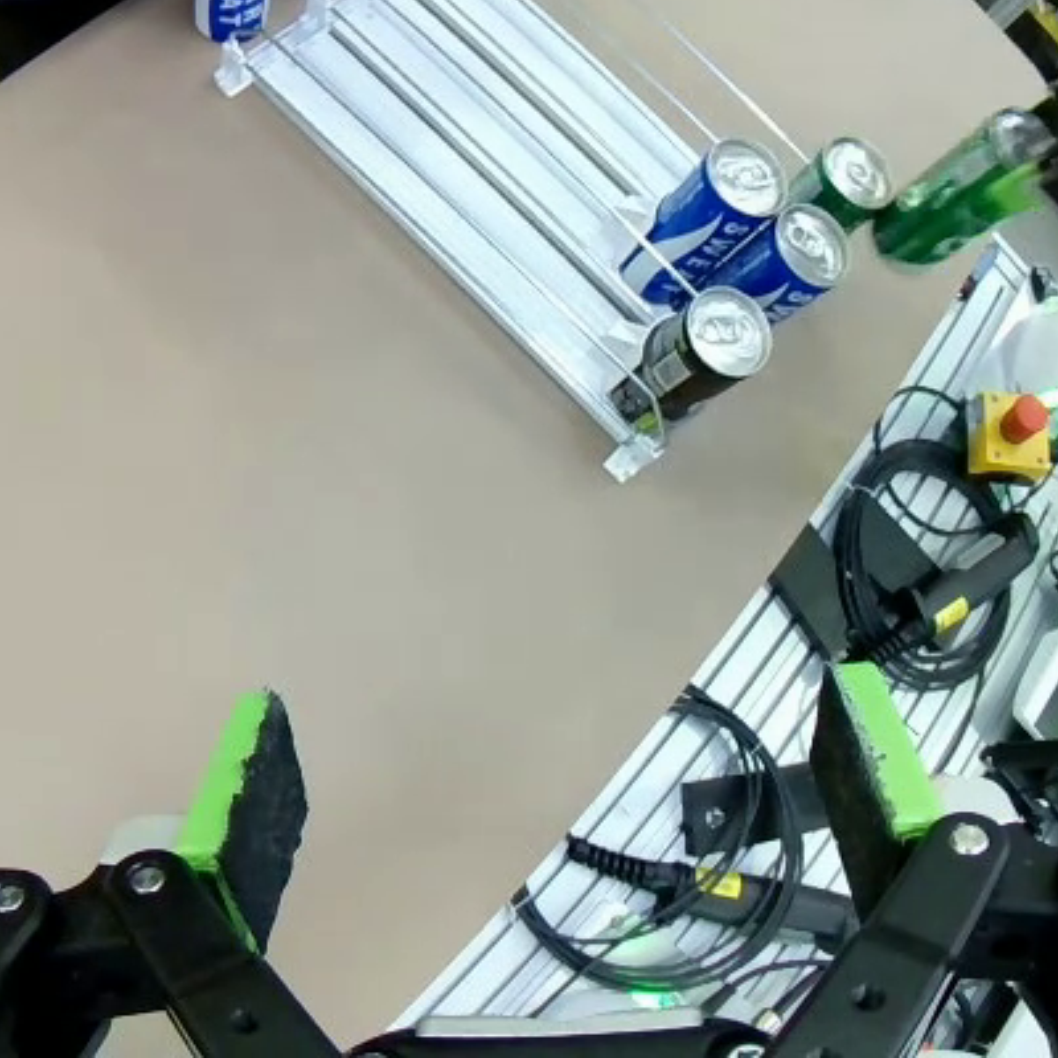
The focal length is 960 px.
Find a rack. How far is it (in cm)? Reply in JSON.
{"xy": [511, 146], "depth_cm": 63.8}
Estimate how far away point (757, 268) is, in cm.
53.3
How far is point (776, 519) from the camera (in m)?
0.62
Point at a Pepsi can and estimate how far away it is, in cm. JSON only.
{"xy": [733, 191], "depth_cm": 50.9}
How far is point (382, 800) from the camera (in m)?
0.51
